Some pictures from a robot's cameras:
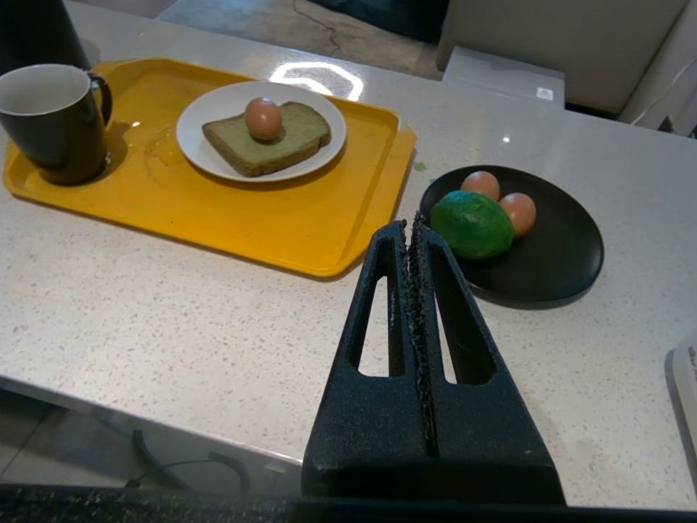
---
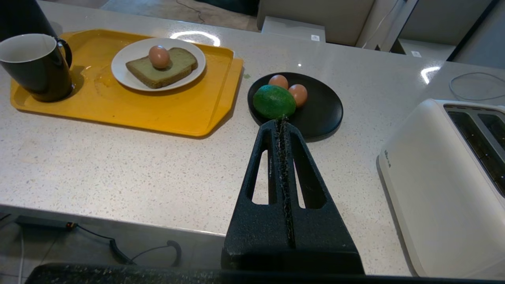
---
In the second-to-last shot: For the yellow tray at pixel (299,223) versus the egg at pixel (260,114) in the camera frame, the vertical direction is down.
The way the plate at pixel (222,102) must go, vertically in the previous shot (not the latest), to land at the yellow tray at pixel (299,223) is down.
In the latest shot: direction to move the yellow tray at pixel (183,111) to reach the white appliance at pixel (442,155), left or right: right
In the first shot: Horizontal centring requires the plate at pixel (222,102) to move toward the right.
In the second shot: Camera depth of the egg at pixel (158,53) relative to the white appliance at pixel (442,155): farther.
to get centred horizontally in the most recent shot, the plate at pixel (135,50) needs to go right.
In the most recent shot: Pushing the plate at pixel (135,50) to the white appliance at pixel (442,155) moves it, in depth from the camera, closer
